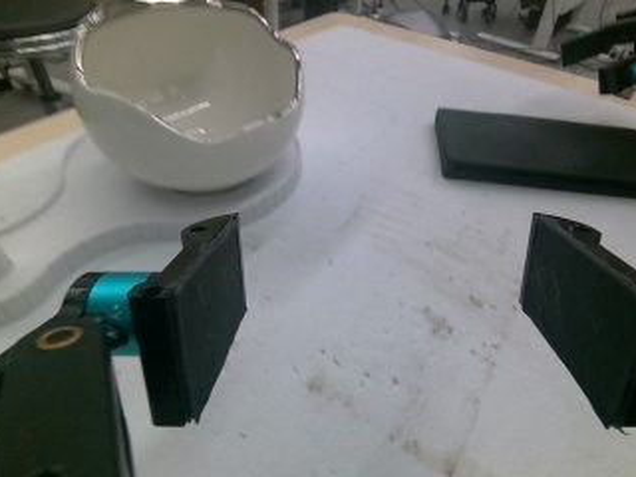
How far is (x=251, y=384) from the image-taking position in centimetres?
20.6

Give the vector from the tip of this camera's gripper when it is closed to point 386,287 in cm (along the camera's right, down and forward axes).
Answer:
(2.4, 2.1, 14.1)

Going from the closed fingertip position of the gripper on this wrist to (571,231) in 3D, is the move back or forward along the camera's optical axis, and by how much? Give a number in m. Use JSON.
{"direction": "back", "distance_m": 0.020}

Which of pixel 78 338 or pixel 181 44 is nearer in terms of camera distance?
pixel 78 338

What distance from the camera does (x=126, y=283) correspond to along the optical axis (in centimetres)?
8.4

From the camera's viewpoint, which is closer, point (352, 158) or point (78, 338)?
point (78, 338)

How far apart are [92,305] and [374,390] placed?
153 millimetres

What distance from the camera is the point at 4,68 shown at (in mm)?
1687

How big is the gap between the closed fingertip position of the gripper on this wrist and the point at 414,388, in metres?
0.117

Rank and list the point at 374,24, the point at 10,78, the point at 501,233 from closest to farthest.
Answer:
1. the point at 501,233
2. the point at 374,24
3. the point at 10,78

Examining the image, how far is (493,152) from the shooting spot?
0.339 metres

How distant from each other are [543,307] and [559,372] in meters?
0.141

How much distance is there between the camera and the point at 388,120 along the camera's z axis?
410 mm

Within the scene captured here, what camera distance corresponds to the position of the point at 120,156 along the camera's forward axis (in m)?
0.251

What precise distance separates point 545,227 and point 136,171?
228 mm

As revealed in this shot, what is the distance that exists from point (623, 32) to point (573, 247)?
15.91 inches

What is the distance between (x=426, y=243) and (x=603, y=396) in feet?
0.679

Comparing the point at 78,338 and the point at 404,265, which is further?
the point at 404,265

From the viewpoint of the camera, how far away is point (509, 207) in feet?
1.036

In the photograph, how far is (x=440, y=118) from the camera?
379 mm

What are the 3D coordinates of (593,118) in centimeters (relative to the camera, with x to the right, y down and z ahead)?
(29.5, -12.9, 44.1)

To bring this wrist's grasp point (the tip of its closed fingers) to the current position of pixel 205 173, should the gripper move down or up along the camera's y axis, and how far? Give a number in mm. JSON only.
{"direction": "up", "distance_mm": 45}

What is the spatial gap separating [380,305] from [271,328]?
0.062 meters

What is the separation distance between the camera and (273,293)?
247 mm

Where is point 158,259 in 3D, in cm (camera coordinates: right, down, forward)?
(-9.5, 1.2, 26.3)

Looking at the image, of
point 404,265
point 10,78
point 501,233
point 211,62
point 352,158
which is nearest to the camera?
point 404,265

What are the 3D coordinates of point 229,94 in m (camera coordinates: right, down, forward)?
(-0.064, -0.106, 0.321)
